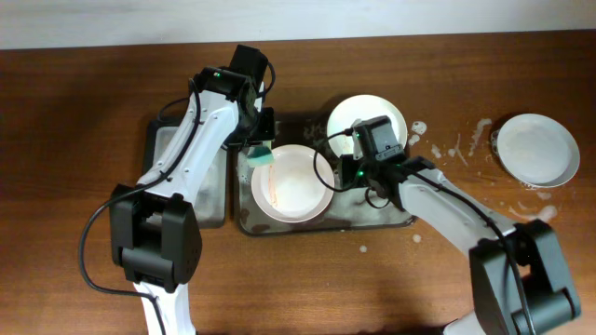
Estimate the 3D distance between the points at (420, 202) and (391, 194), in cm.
6.5
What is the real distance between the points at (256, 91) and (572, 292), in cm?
52.3
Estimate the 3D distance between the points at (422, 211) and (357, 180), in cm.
22.3
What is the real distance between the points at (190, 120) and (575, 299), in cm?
49.7
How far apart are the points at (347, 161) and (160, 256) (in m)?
0.412
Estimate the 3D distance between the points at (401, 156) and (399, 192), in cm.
8.7
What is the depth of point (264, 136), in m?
0.777
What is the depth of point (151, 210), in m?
0.525
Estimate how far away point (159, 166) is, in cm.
51.6
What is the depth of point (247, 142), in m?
0.785
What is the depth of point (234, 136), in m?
0.784
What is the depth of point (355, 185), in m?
0.814
